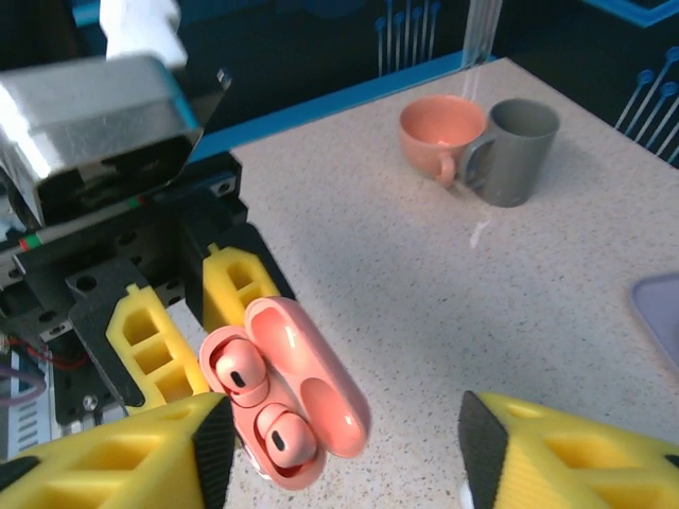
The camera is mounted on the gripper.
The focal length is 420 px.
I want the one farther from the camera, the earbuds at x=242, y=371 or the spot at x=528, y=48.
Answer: The more distant is the spot at x=528, y=48.
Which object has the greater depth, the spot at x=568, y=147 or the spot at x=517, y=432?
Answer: The spot at x=568, y=147 is farther.
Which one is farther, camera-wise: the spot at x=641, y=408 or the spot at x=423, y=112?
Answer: The spot at x=423, y=112 sits farther back.
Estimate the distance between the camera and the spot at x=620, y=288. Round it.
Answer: That's 47 cm.
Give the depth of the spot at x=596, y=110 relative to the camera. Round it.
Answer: It's about 66 cm away.
